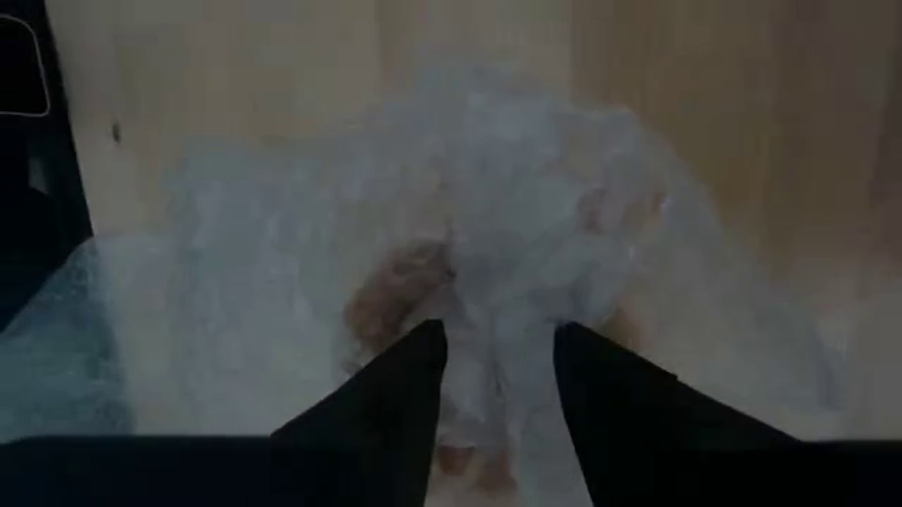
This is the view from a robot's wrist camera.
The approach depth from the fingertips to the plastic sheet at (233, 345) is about 10.2 centimeters.
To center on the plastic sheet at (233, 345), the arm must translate left.
